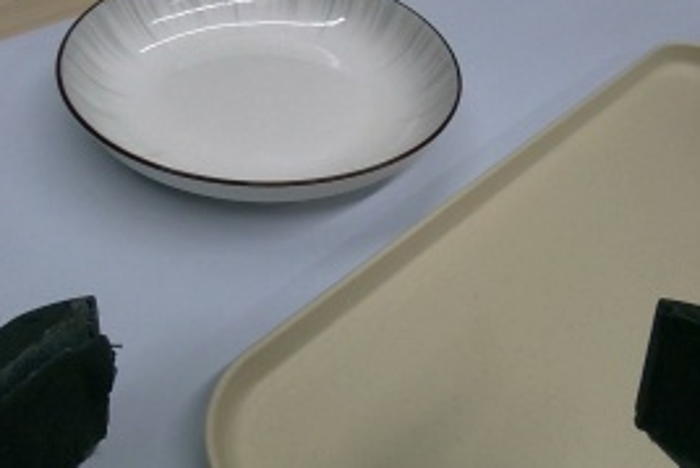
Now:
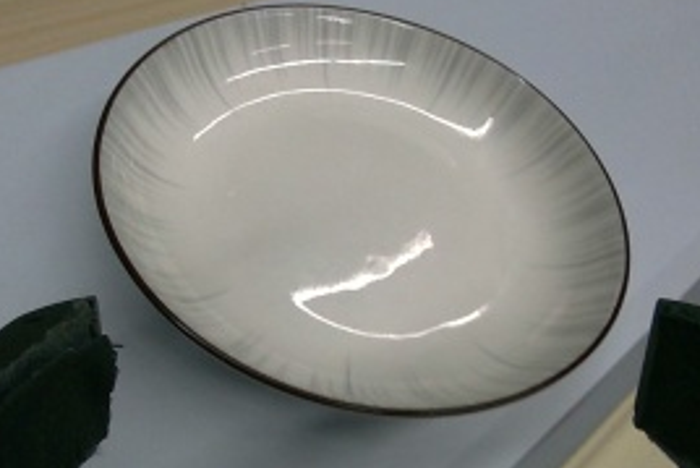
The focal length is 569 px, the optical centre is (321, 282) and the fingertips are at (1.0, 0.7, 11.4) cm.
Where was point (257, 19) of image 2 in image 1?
out of view
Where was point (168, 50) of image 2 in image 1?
[109, 5]
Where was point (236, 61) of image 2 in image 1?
[163, 11]
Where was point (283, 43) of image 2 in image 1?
out of view
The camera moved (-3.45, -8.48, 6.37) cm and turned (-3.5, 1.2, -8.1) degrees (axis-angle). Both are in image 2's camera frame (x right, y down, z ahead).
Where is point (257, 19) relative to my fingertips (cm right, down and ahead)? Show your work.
Match in image 1: out of view, so can't triangulate
Depth by eye ≈ 22.9 cm
Right of the camera = (x - centre x) · depth / focal length = (257 - 321) · 22.9 / 569 = -2.6 cm
Down from the camera = (y - centre y) · depth / focal length = (19 - 282) · 22.9 / 569 = -10.6 cm
Offset = (right, down, depth) - fingertips = (-2.6, -10.6, 22.9) - (1.0, 0.7, 11.4) = (-3.6, -11.3, 11.5) cm
If I closed now, would that point be between the fingertips? no
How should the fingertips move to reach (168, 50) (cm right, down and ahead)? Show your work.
Match in image 1: (109, 5)
Lens distortion: small
Corrected for the turn = (109, 5) rotated by (3.5, -1.2, 8.1) degrees = (133, -71)
Disparity in y = -71 - 50 = -121 px
Pixels from centre = -71 - 282 = -353 px
Depth = (focal length · move down - pixels from centre · move ahead) / disparity = (569 · (-8.48) - (-353) · 6.37) / (-121) = (-4825.12 - (-2248.61)) / (-121) = -2576.51 / (-121) = 21.3 cm
Right of the camera = (x - centre x) · depth / focal length = (168 - 321) · 21.3 / 569 = -5.7 cm
Down from the camera = (y - centre y) · depth / focal length = (50 - 282) · 21.3 / 569 = -8.7 cm
Offset = (right, down, depth) - fingertips = (-5.7, -8.7, 21.3) - (1.0, 0.7, 11.4) = (-6.7, -9.4, 9.9) cm
If I closed now, would that point be between the fingertips? no
